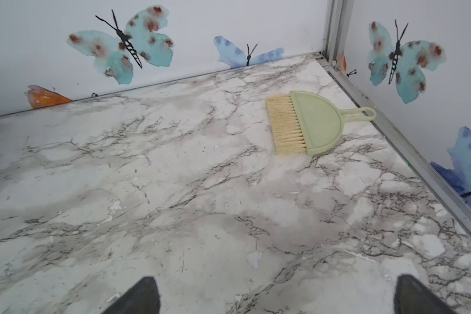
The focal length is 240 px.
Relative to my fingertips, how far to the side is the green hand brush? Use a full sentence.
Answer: Centering the tool tip on the green hand brush calls for a sideways translation of 4.8 cm right.
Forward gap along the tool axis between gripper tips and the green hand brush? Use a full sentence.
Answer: The approach depth from the fingertips to the green hand brush is about 26.7 cm.
